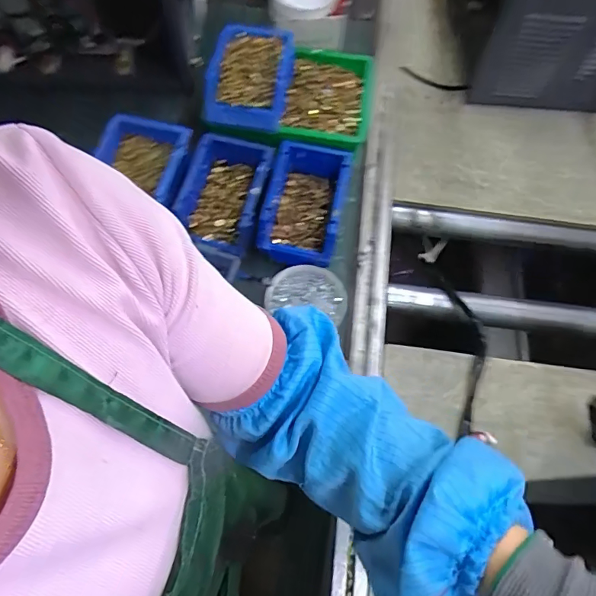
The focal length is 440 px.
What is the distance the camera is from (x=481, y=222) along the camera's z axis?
0.724 metres

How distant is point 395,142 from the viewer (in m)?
0.762

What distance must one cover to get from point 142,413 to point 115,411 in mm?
14

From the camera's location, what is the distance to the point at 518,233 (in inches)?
28.69

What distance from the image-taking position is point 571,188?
0.736m

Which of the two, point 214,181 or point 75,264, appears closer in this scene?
point 75,264

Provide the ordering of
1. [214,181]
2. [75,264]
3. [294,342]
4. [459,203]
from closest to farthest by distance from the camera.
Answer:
1. [75,264]
2. [294,342]
3. [214,181]
4. [459,203]

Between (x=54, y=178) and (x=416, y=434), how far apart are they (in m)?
0.260

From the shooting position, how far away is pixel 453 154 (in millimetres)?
763

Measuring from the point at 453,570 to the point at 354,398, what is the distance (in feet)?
0.353

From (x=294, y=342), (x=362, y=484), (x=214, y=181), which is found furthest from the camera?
(x=214, y=181)

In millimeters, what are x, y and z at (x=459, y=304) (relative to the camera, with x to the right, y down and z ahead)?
(237, 10, 650)

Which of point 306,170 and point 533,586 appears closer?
point 533,586

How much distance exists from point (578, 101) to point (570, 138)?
2.90 inches

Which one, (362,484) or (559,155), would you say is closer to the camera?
(362,484)

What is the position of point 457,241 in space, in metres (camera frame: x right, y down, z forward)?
(0.266, -0.095, 0.738)

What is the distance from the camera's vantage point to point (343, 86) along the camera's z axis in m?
0.695

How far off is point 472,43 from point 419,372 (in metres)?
0.697

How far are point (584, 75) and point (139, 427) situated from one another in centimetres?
88.5

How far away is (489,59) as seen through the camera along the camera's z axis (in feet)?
2.641

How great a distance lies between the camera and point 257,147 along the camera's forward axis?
0.625m

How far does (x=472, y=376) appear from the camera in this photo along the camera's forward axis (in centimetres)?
58.7

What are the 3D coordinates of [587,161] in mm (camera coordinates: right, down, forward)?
(495, -233, 758)
